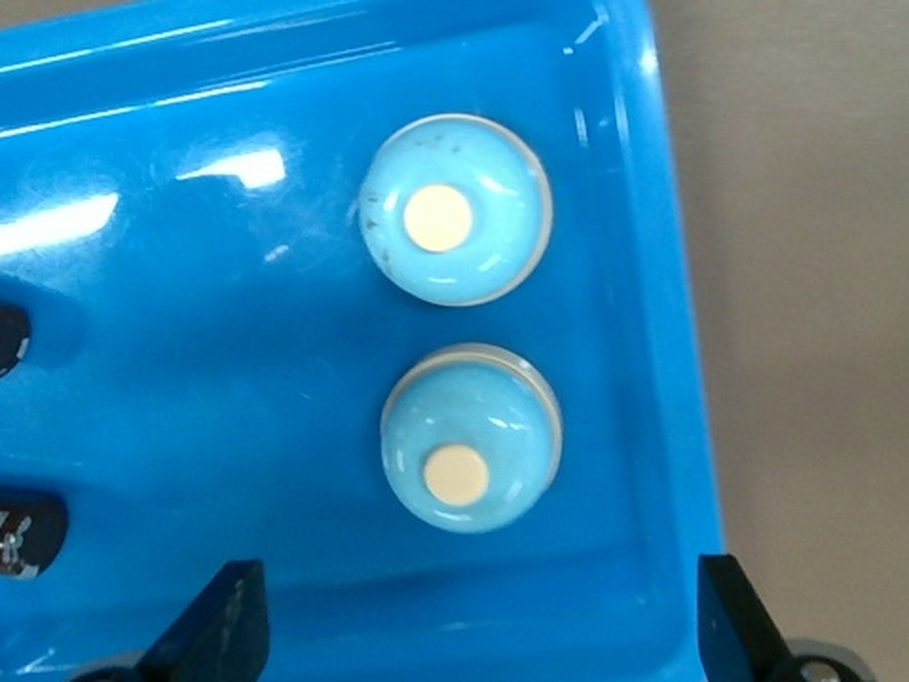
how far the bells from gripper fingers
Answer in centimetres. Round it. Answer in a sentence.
Measured from the fingertips, the bells is 10 cm away.
